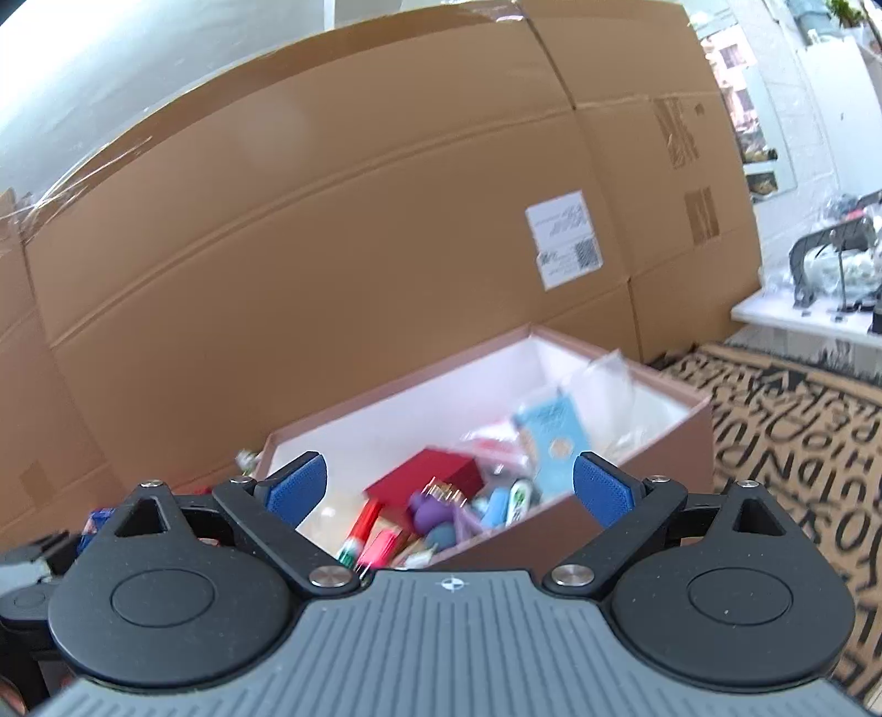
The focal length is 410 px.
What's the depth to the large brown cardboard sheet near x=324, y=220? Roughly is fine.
around 0.37 meters
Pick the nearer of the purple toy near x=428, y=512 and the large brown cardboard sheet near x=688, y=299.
the purple toy
